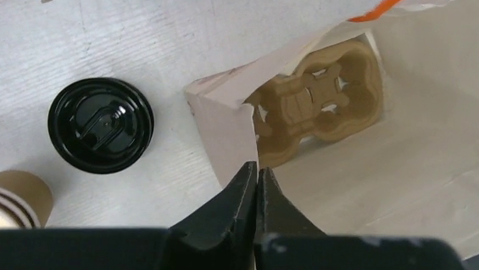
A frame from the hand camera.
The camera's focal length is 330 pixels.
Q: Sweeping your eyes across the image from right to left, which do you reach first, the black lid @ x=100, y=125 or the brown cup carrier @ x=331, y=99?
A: the brown cup carrier
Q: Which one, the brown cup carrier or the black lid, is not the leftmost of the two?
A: the brown cup carrier
